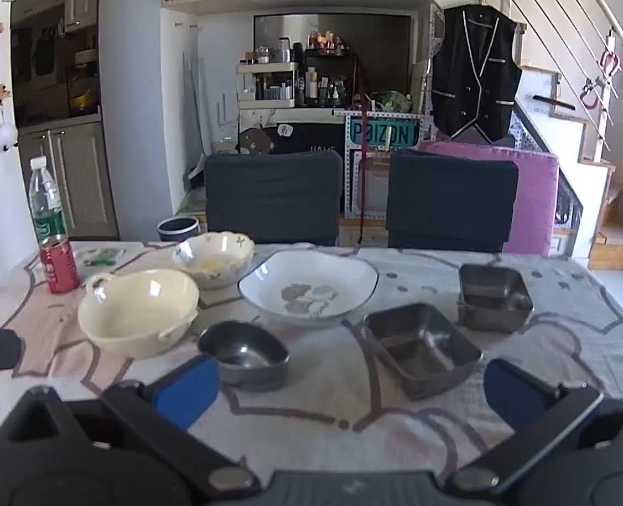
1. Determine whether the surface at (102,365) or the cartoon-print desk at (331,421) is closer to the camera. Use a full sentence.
In the comparison between the surface at (102,365) and the cartoon-print desk at (331,421), the closer to the camera is the cartoon-print desk at (331,421).
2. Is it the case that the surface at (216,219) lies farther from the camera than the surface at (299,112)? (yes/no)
no
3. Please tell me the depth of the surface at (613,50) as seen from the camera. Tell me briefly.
The surface at (613,50) is at a depth of 1.63 metres.
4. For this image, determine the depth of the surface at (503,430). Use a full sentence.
The surface at (503,430) appears at a camera distance of 0.36 metres.
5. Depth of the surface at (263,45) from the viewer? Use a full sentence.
The surface at (263,45) appears at a camera distance of 2.30 metres.
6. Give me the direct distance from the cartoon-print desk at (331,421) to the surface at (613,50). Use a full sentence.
The distance of the cartoon-print desk at (331,421) from the surface at (613,50) is about 2.47 metres.
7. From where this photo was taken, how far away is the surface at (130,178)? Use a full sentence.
The range from the camera to the surface at (130,178) is 2.29 metres.
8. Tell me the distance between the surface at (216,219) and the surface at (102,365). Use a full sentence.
Measured in 3D, the distance from the surface at (216,219) to the surface at (102,365) is 0.72 metres.
